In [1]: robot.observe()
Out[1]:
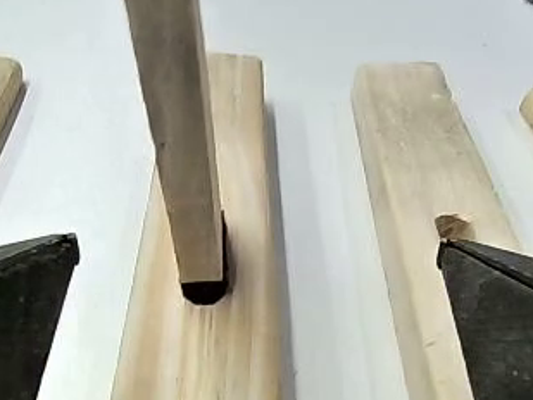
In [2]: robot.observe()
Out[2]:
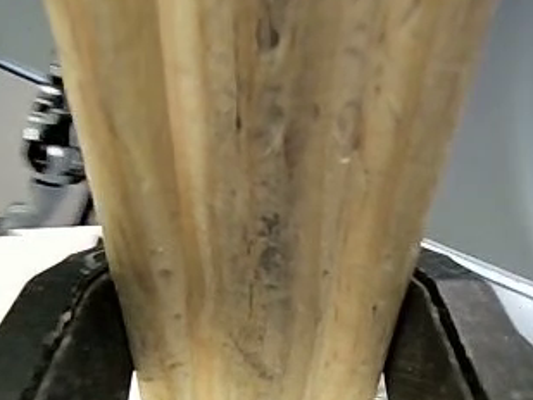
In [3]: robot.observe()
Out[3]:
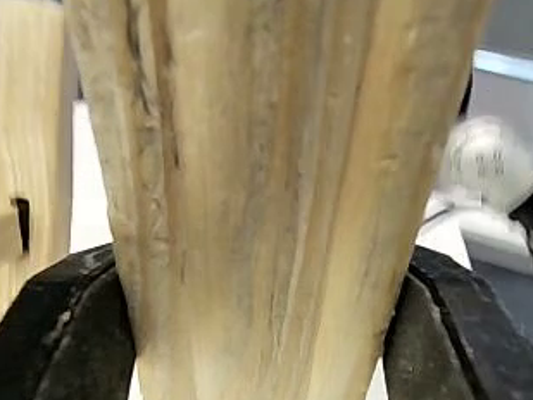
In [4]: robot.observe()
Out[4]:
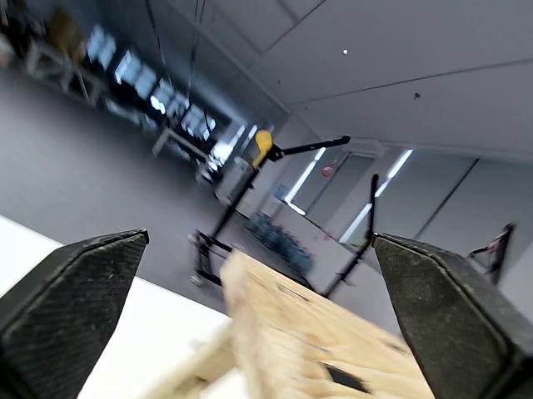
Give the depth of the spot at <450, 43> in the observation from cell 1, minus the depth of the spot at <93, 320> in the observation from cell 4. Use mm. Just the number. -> 222
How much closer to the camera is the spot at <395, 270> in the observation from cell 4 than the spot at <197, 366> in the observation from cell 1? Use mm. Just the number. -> 37
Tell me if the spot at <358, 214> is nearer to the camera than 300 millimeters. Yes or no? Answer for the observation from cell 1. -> yes
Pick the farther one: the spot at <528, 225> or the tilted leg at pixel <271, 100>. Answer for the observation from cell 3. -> spot at <528, 225>
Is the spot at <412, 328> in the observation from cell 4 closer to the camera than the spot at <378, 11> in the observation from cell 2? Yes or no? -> no
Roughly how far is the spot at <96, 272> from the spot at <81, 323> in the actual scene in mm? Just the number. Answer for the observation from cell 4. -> 13
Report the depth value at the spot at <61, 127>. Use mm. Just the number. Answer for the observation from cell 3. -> 247
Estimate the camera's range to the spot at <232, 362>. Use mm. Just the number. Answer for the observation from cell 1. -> 122
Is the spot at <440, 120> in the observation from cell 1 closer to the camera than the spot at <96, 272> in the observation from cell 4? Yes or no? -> no
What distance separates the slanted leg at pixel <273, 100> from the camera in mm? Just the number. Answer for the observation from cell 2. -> 57
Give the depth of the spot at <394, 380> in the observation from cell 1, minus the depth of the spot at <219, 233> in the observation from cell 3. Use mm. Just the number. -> 77
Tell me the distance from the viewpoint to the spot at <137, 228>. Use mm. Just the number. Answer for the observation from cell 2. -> 66
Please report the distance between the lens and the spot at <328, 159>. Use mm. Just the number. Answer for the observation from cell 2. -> 59
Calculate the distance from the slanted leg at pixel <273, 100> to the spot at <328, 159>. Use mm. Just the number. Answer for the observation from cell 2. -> 9
